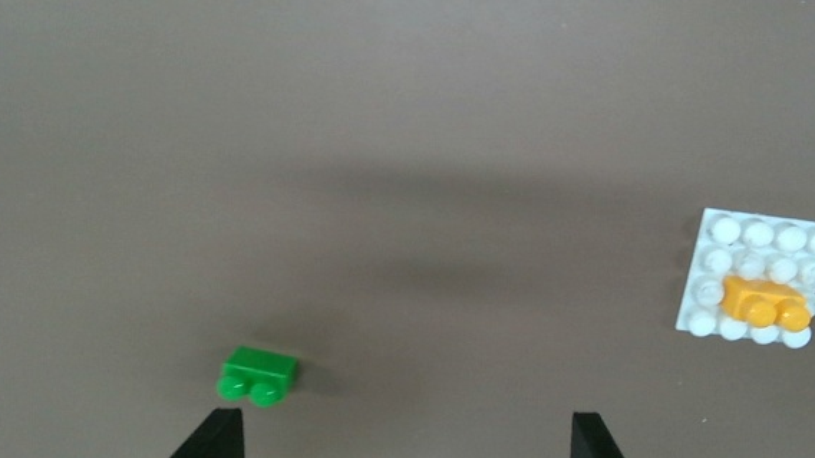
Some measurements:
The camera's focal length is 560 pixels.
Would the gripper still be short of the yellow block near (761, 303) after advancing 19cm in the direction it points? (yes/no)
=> Yes
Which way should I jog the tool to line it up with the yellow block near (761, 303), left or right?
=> Right
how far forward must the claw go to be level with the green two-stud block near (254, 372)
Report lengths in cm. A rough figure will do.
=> 37cm
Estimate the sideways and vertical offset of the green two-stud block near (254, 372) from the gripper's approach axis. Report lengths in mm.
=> 177mm left / 127mm down
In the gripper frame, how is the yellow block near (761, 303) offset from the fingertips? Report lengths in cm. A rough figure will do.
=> 29cm right / 5cm down / 33cm forward
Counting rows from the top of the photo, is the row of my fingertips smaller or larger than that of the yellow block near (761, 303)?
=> Larger
